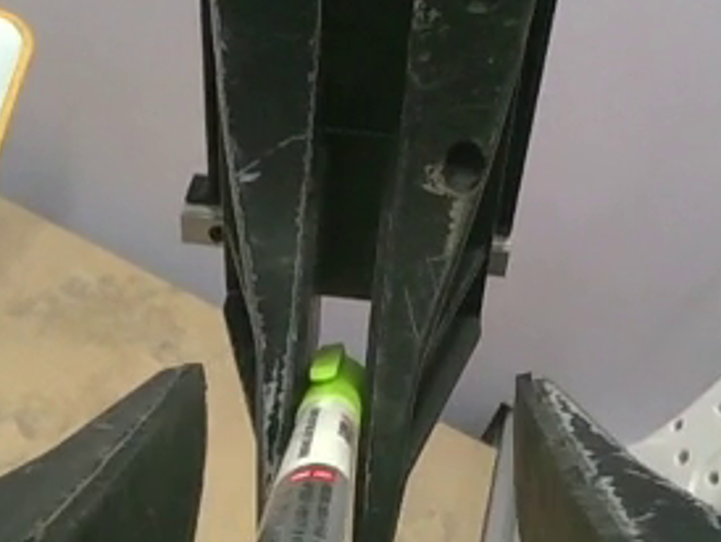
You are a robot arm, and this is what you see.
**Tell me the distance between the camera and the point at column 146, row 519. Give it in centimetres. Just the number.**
11.3

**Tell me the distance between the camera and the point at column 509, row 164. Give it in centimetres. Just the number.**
23.3

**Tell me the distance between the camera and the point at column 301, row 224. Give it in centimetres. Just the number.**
19.3

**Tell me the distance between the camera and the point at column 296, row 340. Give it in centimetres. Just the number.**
19.2

